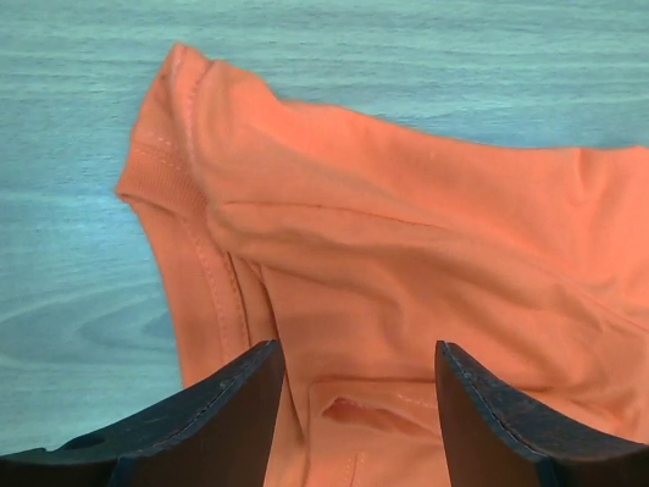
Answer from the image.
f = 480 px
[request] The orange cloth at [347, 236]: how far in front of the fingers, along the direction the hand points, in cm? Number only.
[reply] 4.2
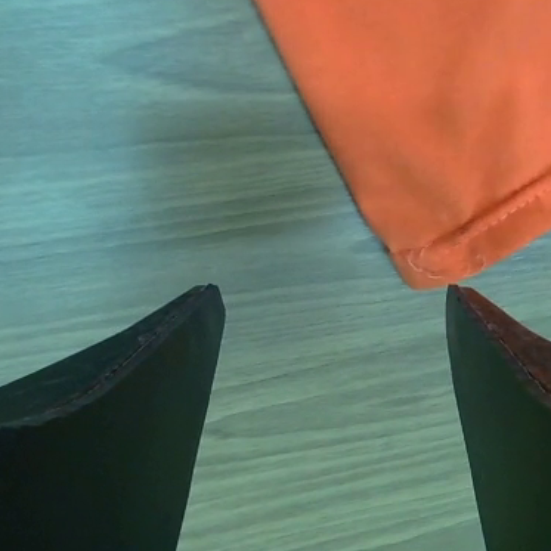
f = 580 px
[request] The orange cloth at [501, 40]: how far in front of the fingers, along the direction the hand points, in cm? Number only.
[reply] 7.8
